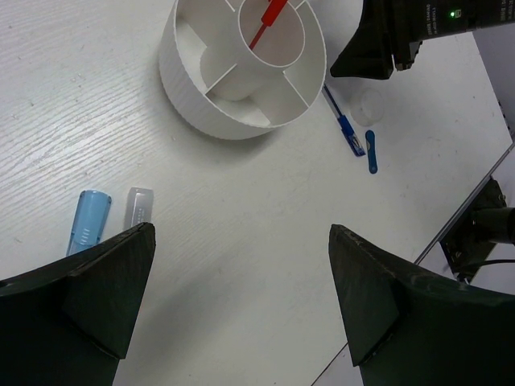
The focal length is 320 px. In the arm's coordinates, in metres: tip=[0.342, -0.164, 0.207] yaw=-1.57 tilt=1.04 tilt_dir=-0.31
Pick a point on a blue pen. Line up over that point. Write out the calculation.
Blue pen: pixel (348, 130)
Spot straight below the gripper: (158, 225)
Offset right in the picture ≈ 0.251 m
Offset up in the picture ≈ 0.130 m
Picture right, in the arm's axes = (cos(yaw), sin(yaw)) = (cos(-1.57), sin(-1.57)) = (0.001, -1.000)
Picture up, in the arm's axes = (-sin(yaw), cos(yaw)) = (1.000, 0.001)
Move = offset right × picture right + offset up × picture up = 0.251 × (0.001, -1.000) + 0.130 × (1.000, 0.001) = (0.130, -0.251) m
Goal = tip + move = (0.342, -0.164) + (0.130, -0.251) = (0.472, -0.415) m
Length of the move = √(0.130² + (-0.251)²) = 0.283 m
Lined up before the move (within 0.02 m)? 0.283 ≥ 0.02, so no
